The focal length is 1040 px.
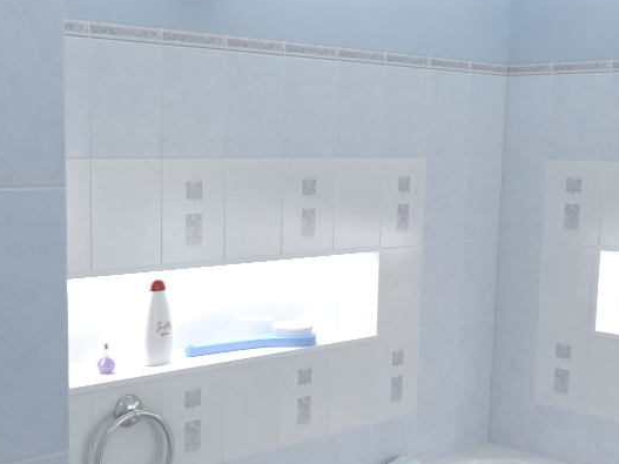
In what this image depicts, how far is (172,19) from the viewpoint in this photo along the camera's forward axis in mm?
3136

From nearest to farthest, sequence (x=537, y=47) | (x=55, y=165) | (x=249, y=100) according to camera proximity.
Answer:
1. (x=55, y=165)
2. (x=249, y=100)
3. (x=537, y=47)

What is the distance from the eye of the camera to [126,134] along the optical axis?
3044 mm

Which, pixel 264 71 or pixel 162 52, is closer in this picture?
pixel 162 52

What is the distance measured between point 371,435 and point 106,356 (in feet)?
4.04

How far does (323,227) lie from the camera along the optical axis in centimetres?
366

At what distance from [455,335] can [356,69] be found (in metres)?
1.21

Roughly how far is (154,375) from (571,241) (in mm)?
1863

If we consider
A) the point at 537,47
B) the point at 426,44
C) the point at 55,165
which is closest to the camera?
the point at 55,165

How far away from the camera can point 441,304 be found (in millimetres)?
4180

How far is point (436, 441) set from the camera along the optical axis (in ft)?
13.9

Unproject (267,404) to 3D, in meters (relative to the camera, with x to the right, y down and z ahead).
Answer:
(-0.14, 0.59, 3.53)

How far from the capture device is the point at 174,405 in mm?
3245

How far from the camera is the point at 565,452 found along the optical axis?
424 cm

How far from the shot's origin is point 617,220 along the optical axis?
4.04 meters

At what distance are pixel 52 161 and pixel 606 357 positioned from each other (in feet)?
10.7

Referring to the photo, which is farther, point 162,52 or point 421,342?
point 421,342

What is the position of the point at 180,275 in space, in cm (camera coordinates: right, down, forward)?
(-43, 15, 347)

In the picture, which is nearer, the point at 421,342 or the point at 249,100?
the point at 249,100

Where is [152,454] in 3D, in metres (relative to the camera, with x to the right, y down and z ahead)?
(-0.49, 0.69, 3.20)

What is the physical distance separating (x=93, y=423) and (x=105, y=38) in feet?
3.66

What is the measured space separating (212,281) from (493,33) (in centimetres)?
161

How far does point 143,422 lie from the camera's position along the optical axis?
3.16 meters
